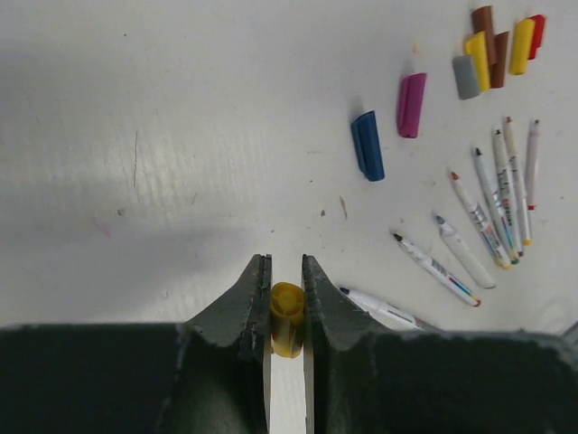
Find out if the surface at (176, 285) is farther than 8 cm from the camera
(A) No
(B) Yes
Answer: (B) Yes
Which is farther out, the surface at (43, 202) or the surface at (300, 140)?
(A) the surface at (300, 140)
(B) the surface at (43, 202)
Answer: (A) the surface at (300, 140)
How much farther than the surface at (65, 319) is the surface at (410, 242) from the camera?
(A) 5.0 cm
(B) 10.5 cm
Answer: (B) 10.5 cm
